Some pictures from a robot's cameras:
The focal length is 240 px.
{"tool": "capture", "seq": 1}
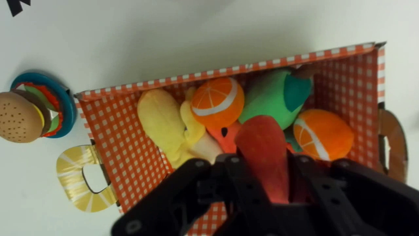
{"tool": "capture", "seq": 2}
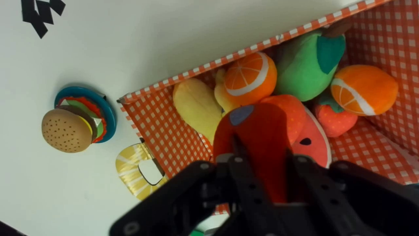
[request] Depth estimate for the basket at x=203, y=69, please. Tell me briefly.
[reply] About 209 mm from the camera.
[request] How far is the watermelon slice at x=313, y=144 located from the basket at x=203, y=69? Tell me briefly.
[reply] I get 148 mm.
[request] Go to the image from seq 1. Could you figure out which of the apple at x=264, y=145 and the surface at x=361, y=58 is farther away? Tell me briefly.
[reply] The surface at x=361, y=58 is farther.
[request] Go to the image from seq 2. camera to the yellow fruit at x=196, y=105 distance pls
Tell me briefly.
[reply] 278 mm, roughly.
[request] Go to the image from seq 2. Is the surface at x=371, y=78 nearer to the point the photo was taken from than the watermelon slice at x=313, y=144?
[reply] Yes
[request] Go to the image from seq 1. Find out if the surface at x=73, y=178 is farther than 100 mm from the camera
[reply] Yes
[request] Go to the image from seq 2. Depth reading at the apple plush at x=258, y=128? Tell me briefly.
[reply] Looks like 157 mm.
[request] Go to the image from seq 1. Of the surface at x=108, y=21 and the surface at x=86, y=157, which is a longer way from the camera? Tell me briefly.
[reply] It would be the surface at x=108, y=21.
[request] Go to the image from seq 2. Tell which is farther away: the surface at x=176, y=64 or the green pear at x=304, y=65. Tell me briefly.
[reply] The more distant is the surface at x=176, y=64.
